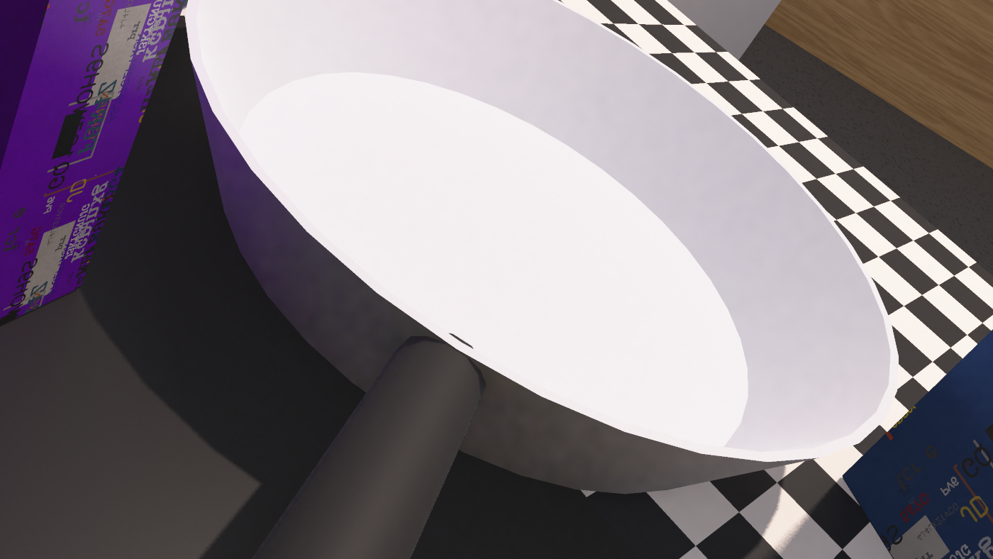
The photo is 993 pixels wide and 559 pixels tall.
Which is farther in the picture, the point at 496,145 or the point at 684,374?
the point at 496,145

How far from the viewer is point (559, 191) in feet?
1.307

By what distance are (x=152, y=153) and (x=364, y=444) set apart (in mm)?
154

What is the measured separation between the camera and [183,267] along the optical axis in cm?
27.5

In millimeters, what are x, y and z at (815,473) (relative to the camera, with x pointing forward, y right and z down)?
(351, 104, 63)

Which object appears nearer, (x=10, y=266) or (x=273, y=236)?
(x=10, y=266)

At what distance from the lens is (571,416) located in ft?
0.775

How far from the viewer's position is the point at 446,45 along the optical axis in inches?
16.23

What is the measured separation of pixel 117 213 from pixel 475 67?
7.08 inches

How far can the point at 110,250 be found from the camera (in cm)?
26.7

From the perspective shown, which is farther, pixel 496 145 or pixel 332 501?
pixel 496 145

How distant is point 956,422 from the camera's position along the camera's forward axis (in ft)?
1.065

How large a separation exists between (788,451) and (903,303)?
0.858 ft

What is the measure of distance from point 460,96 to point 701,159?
97 millimetres

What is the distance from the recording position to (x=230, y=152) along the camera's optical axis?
0.827ft

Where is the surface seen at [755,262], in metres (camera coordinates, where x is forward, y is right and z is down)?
(0.399, 0.096, -0.006)

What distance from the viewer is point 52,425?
0.725 ft
